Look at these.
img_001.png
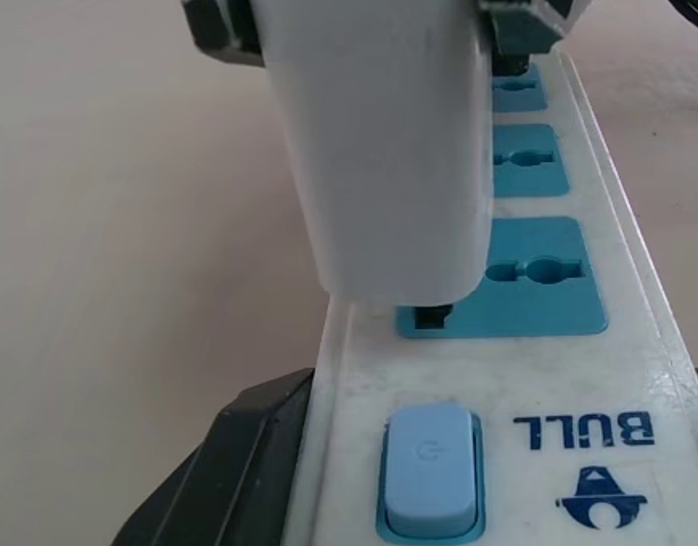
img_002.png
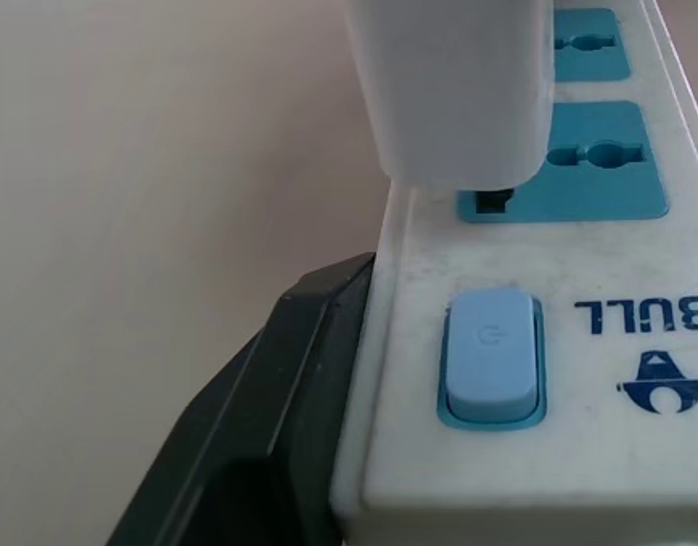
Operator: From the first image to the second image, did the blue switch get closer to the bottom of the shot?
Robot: no
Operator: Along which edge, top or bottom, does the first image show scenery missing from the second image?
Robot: top
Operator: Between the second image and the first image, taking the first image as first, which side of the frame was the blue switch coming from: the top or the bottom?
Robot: the bottom
